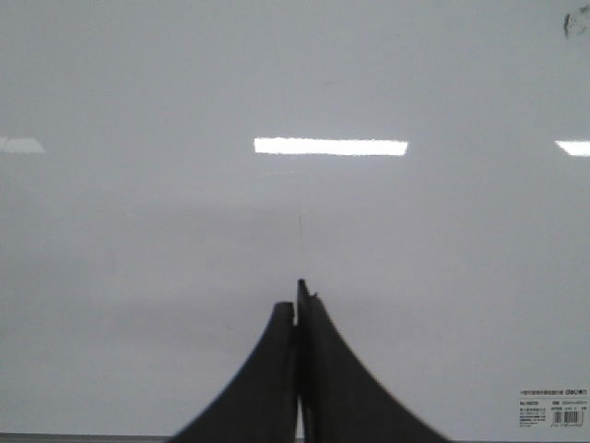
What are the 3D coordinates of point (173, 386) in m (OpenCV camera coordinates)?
(-0.087, 0.129, 0.336)

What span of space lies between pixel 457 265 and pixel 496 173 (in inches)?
2.69

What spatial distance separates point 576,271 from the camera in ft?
1.057

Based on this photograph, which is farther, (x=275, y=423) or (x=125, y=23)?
(x=125, y=23)

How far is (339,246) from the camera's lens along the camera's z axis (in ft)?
1.046

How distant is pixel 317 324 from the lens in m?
0.098

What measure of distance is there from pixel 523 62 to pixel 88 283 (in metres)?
0.338

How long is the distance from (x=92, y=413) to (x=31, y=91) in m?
0.232

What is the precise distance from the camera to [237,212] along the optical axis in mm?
317

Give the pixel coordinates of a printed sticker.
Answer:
(552, 408)

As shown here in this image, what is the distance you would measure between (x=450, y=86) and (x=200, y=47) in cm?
17.0

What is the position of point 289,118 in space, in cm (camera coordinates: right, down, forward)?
(-0.1, -6.3, 31.0)

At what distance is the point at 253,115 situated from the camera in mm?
310

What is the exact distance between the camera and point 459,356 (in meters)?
0.327

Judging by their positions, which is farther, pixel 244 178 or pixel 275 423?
pixel 244 178

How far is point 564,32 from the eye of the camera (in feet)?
1.012

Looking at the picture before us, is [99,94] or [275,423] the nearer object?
[275,423]

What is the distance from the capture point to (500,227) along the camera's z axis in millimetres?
318
